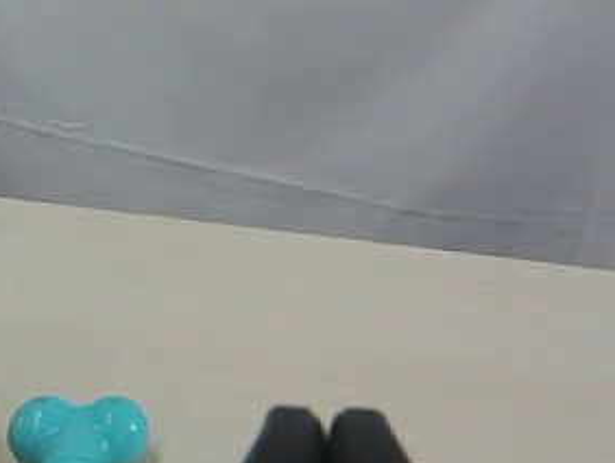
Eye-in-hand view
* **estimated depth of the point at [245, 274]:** 65.0 cm
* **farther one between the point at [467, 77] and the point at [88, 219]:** The point at [467, 77]
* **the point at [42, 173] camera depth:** 113.6 cm
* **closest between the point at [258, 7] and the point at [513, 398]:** The point at [513, 398]
